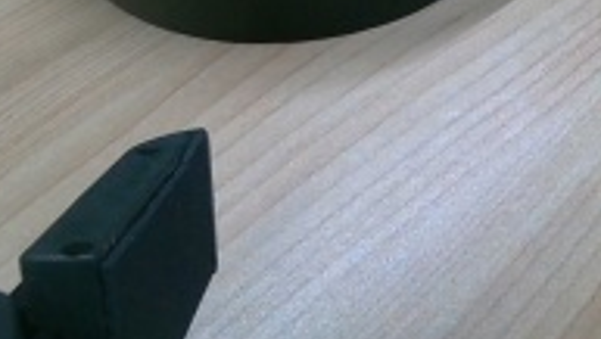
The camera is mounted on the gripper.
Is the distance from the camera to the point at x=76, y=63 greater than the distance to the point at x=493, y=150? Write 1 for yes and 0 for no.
1
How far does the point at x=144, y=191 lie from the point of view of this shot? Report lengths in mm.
83 mm
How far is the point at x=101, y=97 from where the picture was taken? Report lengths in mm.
181 mm
